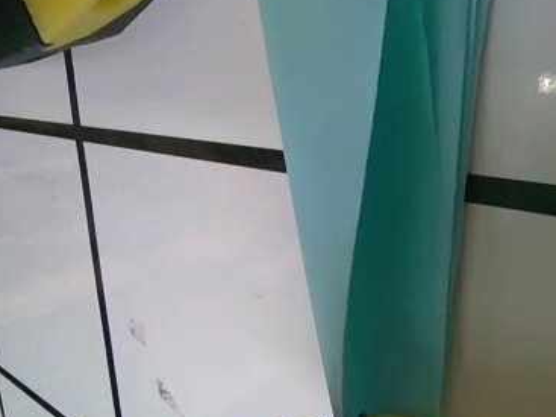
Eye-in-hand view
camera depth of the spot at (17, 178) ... 190 mm
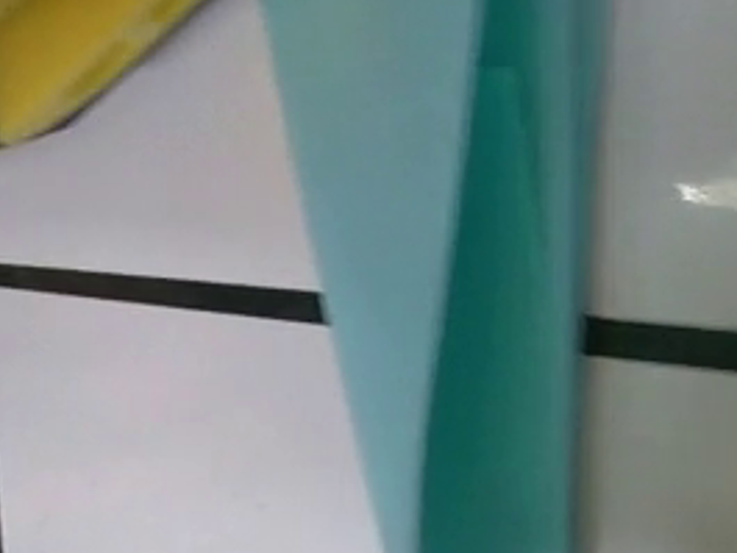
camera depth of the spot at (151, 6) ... 112 mm
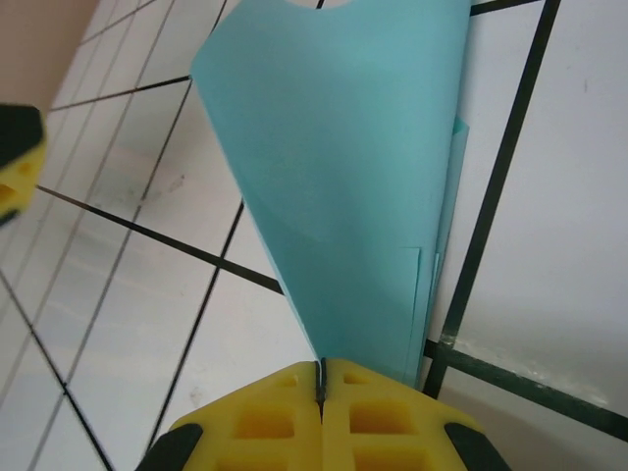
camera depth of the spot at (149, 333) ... 181 mm
